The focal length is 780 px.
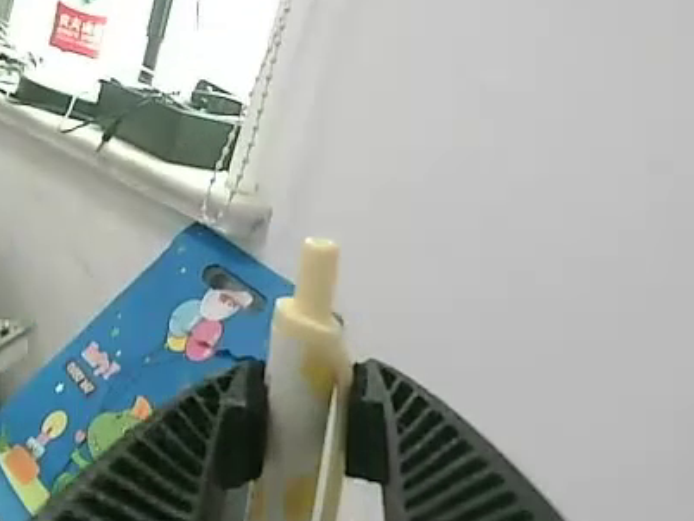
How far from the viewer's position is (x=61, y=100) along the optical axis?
0.877 m

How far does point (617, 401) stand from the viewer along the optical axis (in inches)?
18.07

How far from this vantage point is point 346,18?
613 millimetres

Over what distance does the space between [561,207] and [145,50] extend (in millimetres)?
632

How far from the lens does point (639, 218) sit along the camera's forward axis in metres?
0.458

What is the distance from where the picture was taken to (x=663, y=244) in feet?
1.469

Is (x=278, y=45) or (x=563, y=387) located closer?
(x=563, y=387)

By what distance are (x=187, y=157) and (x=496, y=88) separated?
1.118 feet

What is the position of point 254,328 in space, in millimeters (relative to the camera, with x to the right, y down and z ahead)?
(-71, 53, 605)

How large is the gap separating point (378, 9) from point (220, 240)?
236mm

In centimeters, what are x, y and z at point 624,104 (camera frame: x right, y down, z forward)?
(16.8, -9.5, 46.8)

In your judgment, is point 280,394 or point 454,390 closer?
point 280,394

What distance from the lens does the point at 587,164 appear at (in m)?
0.479

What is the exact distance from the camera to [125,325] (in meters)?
0.654

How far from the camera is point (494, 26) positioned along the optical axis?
52.8 centimetres

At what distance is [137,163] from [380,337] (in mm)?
319

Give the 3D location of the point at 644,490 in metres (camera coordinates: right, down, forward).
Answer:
(0.169, 0.131, 0.446)

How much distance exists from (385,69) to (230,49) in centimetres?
33.6

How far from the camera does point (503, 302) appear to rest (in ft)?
1.672

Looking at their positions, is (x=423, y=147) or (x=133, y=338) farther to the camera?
(x=133, y=338)

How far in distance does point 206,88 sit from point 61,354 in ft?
1.062

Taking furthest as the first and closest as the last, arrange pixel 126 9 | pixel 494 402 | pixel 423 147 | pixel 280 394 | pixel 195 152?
pixel 126 9, pixel 195 152, pixel 423 147, pixel 494 402, pixel 280 394

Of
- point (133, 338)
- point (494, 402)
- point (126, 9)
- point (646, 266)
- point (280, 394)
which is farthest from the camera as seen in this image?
point (126, 9)
